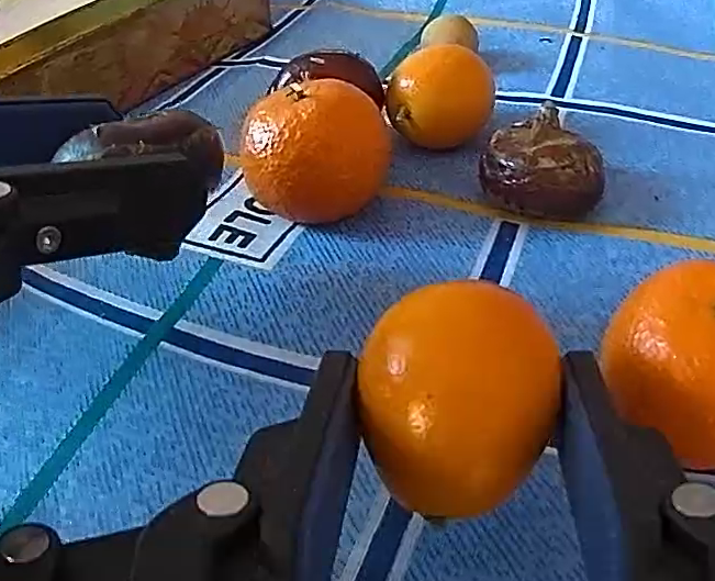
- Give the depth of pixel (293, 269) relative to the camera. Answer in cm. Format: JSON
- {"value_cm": 19.2}
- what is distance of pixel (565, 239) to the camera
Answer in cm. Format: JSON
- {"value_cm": 19.5}
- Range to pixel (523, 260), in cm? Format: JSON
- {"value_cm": 18.8}
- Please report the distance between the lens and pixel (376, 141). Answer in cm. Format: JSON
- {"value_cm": 19.5}
